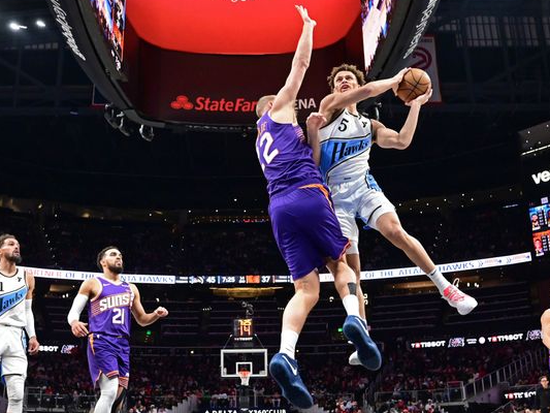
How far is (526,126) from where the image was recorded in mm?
30312

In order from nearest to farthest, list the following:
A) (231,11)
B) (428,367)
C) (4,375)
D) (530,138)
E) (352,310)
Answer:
(352,310), (4,375), (231,11), (530,138), (428,367)

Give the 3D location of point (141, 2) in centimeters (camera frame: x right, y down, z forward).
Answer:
(-149, -229, 750)

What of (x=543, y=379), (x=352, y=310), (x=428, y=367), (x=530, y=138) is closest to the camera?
(x=352, y=310)

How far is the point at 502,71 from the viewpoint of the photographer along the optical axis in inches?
982

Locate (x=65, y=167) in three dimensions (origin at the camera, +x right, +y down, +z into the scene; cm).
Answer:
(-1120, -207, 3593)

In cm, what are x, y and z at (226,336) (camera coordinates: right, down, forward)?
(-246, 656, 3421)

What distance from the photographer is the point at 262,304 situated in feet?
120

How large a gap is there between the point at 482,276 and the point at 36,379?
22.5 metres

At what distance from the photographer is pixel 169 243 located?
37.0 meters

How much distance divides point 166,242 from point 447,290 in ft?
106

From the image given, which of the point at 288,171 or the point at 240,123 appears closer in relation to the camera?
the point at 288,171

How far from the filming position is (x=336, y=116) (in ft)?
17.2

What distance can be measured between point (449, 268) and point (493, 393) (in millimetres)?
7202

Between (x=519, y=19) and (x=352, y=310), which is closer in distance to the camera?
(x=352, y=310)

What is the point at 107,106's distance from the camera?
933cm

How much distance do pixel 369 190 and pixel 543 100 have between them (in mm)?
22776

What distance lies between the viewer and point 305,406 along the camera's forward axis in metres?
4.41

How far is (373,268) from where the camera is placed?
34591 millimetres

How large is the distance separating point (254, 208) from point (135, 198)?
6524 millimetres

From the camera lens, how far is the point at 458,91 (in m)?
23.1

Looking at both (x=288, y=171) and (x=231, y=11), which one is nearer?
(x=288, y=171)

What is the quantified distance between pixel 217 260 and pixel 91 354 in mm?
29009
